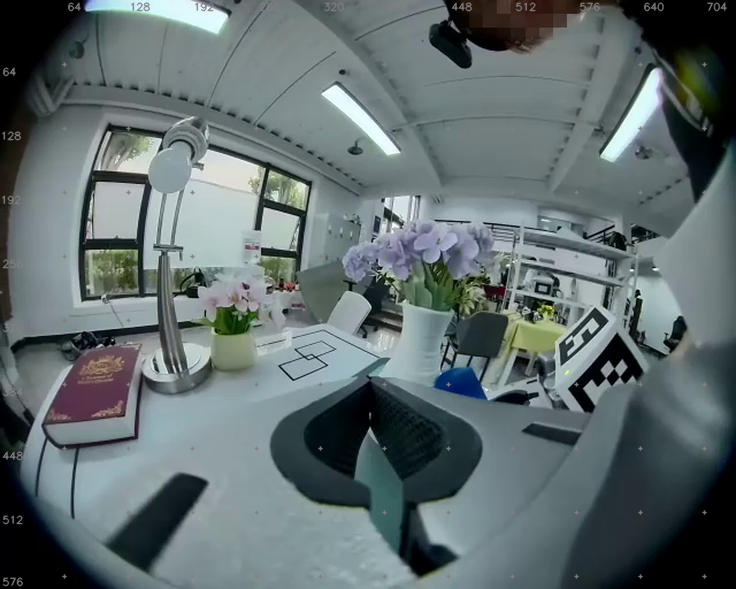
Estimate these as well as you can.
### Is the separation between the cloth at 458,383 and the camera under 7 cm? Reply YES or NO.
NO

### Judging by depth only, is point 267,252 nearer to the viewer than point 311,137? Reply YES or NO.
NO

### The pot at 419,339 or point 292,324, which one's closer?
the pot at 419,339

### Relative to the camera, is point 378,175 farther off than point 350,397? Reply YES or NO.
YES

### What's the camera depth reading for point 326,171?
277 cm

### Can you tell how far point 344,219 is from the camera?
303 cm

